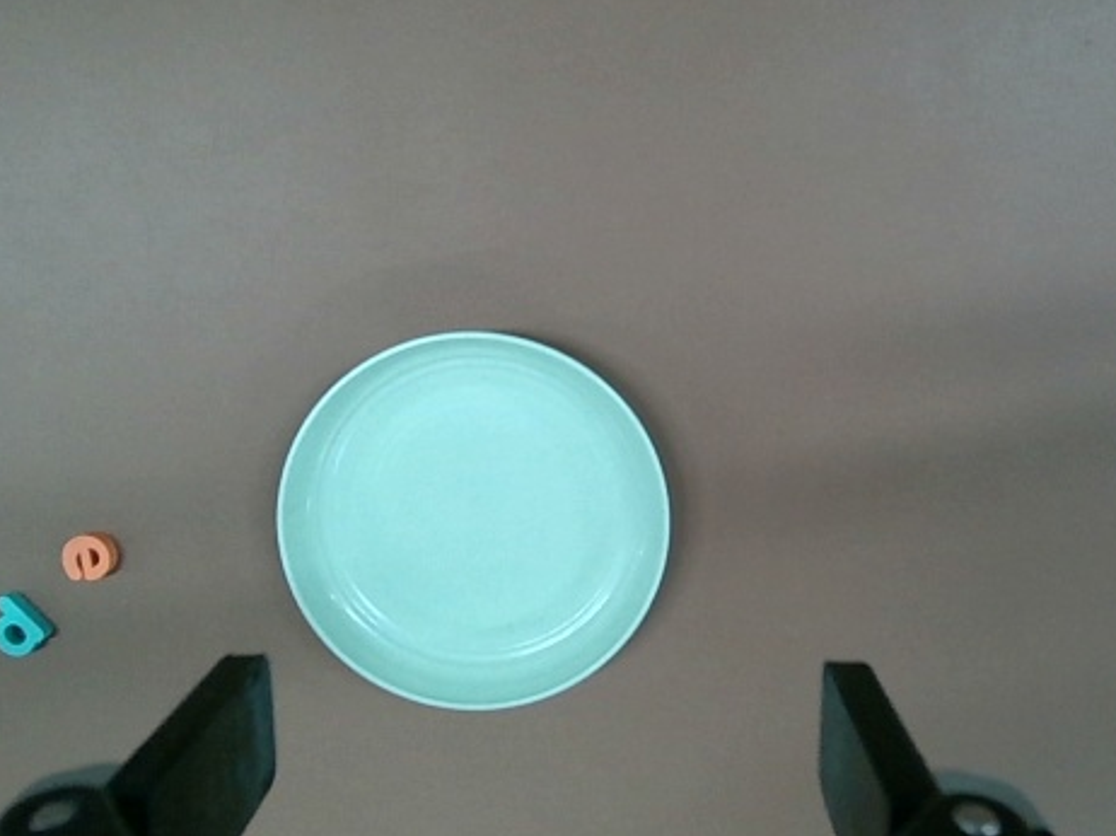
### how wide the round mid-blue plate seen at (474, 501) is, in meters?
0.198

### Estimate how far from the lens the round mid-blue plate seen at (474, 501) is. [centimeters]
49.3

